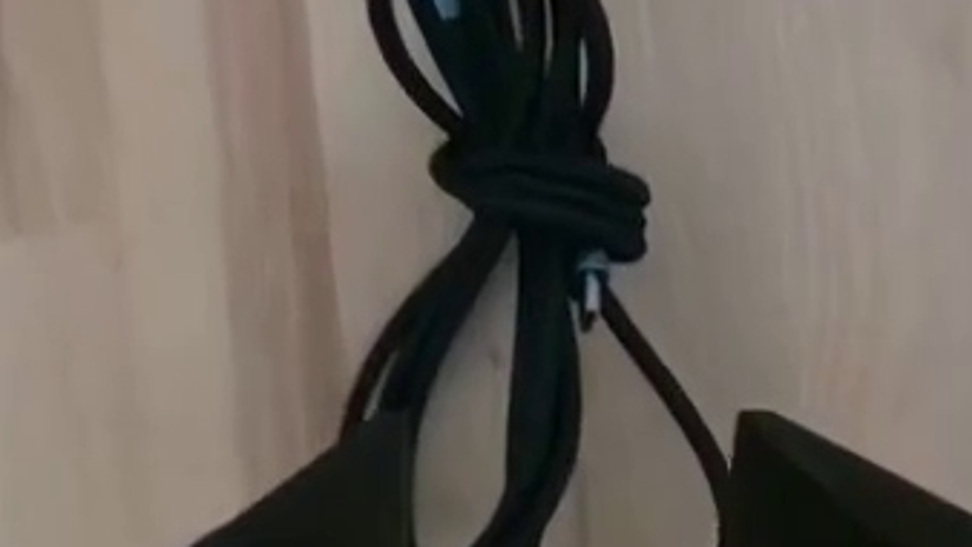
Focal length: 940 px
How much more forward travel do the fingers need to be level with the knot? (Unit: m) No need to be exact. 0.06 meters.
